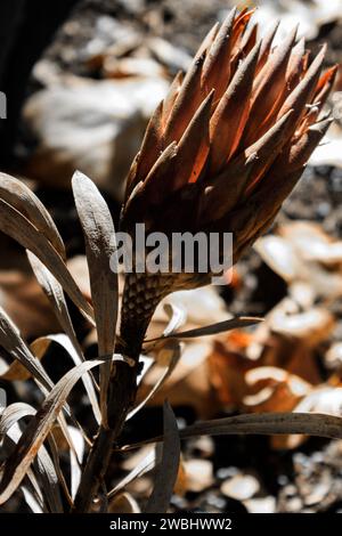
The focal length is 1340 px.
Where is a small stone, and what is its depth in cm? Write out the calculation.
Pixel: (241, 487)
Opposite edges: (221, 489), (259, 485)
Span in pixels = √((259 - 221)² + (489 - 485)²) = 38 px
Physical span ≈ 1.9 cm
Depth = focal length · physical span / span in pixels = 1340 · 1.9 / 38 = 67.0 cm
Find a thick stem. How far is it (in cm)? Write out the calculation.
Pixel: (120, 380)
Opposite edges: (81, 512), (152, 277)
Span in pixels = √((152 - 81)² + (512 - 277)²) = 245 px
Physical span ≈ 8.5 cm
Depth = focal length · physical span / span in pixels = 1340 · 8.5 / 245 = 46.5 cm
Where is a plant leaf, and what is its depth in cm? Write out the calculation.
Pixel: (99, 267)
Opposite edges: (88, 178), (104, 420)
Span in pixels = √((104 - 88)² + (420 - 178)²) = 243 px
Physical span ≈ 8.0 cm
Depth = focal length · physical span / span in pixels = 1340 · 8.0 / 243 = 44.1 cm
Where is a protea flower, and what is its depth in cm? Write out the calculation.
Pixel: (224, 149)
Opposite edges: (121, 334), (295, 30)
Span in pixels = √((295 - 121)² + (334 - 30)²) = 350 px
Physical span ≈ 11.1 cm
Depth = focal length · physical span / span in pixels = 1340 · 11.1 / 350 = 42.5 cm
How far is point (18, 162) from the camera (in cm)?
84.4
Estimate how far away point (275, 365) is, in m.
0.706
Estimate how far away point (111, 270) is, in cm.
43.8
